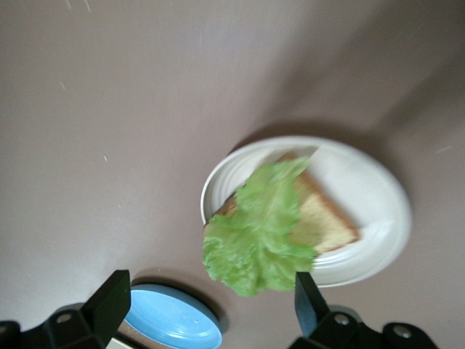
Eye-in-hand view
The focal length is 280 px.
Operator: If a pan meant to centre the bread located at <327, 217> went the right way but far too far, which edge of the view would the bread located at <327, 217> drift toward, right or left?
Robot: Left.
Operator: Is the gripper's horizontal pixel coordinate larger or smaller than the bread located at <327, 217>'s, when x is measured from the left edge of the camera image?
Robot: Smaller.
